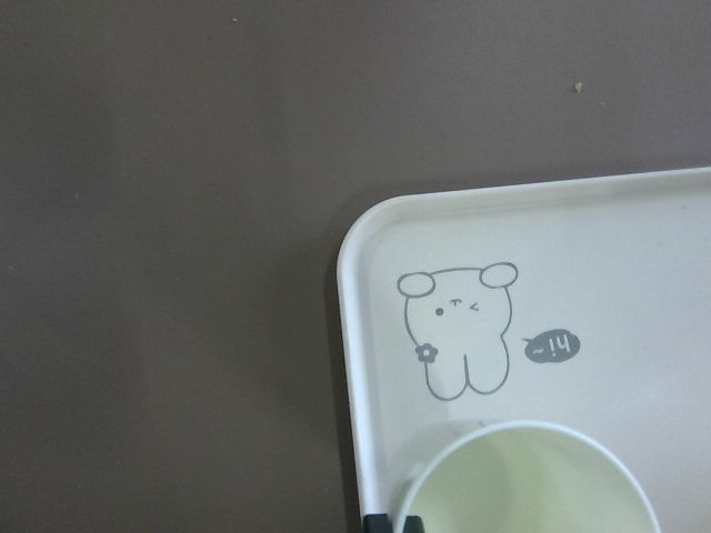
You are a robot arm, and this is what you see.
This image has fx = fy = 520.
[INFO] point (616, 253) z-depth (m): 0.250
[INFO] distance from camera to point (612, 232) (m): 0.249
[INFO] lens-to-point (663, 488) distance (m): 0.249
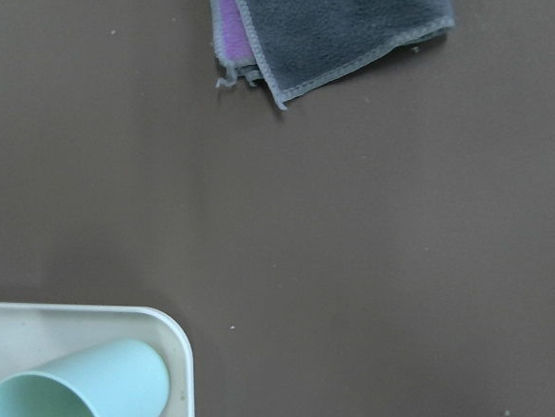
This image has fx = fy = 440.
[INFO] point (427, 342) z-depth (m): 0.251
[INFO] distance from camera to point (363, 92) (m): 0.252
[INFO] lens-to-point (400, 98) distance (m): 0.248
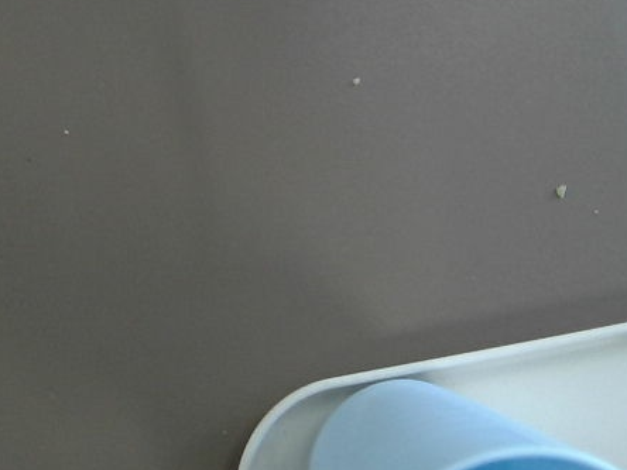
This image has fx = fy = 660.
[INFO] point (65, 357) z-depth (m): 0.206
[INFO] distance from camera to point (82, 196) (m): 0.210
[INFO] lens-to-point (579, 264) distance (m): 0.241
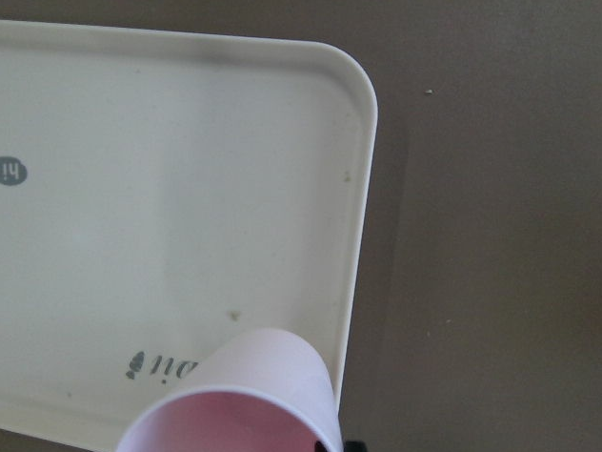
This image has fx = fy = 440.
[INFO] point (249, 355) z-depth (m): 0.175
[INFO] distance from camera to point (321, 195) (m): 0.222
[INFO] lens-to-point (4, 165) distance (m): 0.251
